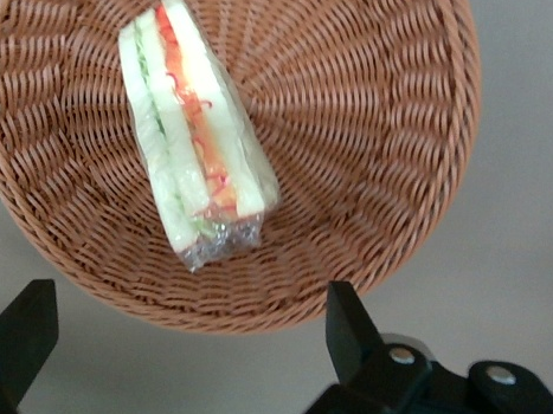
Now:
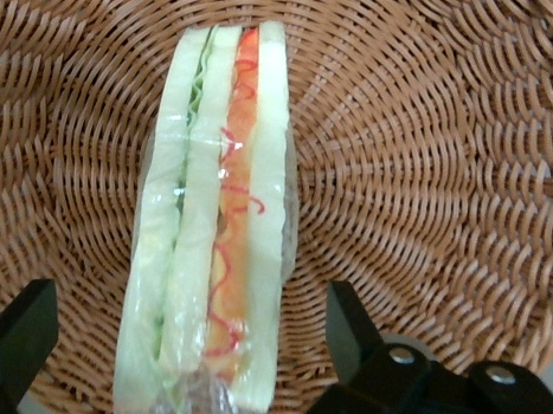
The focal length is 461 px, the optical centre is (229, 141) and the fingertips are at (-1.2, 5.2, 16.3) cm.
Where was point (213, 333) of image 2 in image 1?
[210, 184]
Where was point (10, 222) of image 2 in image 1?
[83, 222]
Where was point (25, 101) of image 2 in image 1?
[48, 137]
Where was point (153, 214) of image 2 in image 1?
[147, 142]
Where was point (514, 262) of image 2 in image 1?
[424, 121]
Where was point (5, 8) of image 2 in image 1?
[3, 81]
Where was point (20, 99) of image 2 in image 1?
[45, 137]
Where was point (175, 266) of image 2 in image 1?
[174, 163]
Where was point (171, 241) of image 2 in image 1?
[164, 151]
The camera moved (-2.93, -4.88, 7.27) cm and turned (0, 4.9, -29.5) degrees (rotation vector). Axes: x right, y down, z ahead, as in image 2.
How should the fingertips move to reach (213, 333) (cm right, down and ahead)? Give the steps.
Same point in image 1: (210, 184)
Lens distortion: small
Without the rotation = (210, 184) rotated by (0, -4.9, 29.5) degrees = (153, 159)
Parallax in y = 159 - 333 = -174 px
Pixels from centre = 159 - 141 = 18 px
Depth = (focal length * move down - pixels from centre * move ahead) / parallax = (461 * (-4.88) - 18 * 7.27) / (-174) = (-2249.68 - 130.86) / (-174) = -2380.54 / (-174) = 13.7 cm
Right of the camera = (x - centre x) * depth / focal length = (213 - 229) * 13.7 / 461 = -0.5 cm
Down from the camera = (y - centre y) * depth / focal length = (333 - 141) * 13.7 / 461 = 5.7 cm
From the fingertips = (right, down, depth) - fingertips = (-0.5, 5.7, 13.7) - (-1.2, 5.2, 16.3) = (0.7, 0.5, -2.6) cm
Would closing now pinch that exact spot? maybe
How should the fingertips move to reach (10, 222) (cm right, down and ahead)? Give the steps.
Same point in image 1: (83, 222)
Lens distortion: small
Without the rotation = (83, 222) rotated by (0, -4.9, 29.5) degrees = (18, 129)
Parallax in y = 129 - 222 = -93 px
Pixels from centre = 129 - 141 = -12 px
Depth = (focal length * move down - pixels from centre * move ahead) / parallax = (461 * (-4.88) - (-12) * 7.27) / (-93) = (-2249.68 - (-87.24)) / (-93) = -2162.44 / (-93) = 23.3 cm
Right of the camera = (x - centre x) * depth / focal length = (10 - 229) * 23.3 / 461 = -11.1 cm
Down from the camera = (y - centre y) * depth / focal length = (222 - 141) * 23.3 / 461 = 4.1 cm
From the fingertips = (right, down, depth) - fingertips = (-11.1, 4.1, 23.3) - (-1.2, 5.2, 16.3) = (-9.9, -1.1, 7.0) cm
Would closing now pinch that exact spot? no
